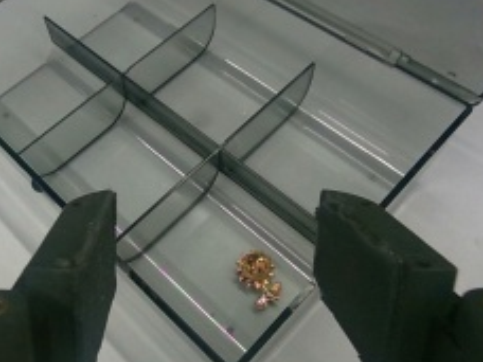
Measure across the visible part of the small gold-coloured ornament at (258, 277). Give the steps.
Actual size ≈ 2.1 cm
Edges: (245, 254), (273, 302)
Apparent size = √((273 − 245)² + (302 − 254)²) = 56 px
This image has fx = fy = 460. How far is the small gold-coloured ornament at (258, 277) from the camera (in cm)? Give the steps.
Depth = focal length × actual size ÷ apparent size = 460 × 2.1 ÷ 56 = 17.2 cm
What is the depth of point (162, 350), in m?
0.17
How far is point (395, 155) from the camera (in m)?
0.20
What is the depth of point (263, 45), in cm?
23.4
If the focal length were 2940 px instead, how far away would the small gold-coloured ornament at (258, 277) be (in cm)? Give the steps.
Depth = focal length × actual size ÷ apparent size = 2940 × 2.1 ÷ 56 = 110.2 cm
